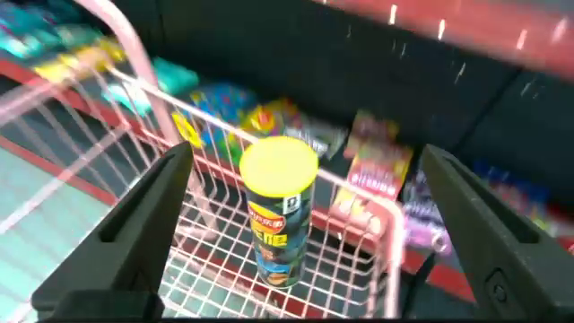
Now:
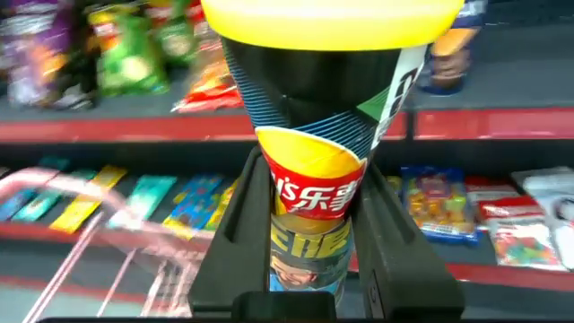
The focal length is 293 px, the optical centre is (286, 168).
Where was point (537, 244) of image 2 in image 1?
out of view
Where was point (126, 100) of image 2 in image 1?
out of view
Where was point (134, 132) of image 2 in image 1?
out of view
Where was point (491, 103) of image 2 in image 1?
out of view
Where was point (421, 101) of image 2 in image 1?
out of view
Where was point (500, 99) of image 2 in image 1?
out of view
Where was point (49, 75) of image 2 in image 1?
out of view
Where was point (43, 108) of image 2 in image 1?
out of view
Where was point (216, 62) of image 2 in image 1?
out of view
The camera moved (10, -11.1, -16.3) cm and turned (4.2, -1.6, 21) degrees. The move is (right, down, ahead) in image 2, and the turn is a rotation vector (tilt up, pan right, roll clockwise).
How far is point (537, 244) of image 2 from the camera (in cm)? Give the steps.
Match in image 1: out of view, so can't triangulate
Depth by eye: about 65.3 cm
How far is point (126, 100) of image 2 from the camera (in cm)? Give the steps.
Match in image 1: out of view, so can't triangulate
Depth by eye: about 63.0 cm
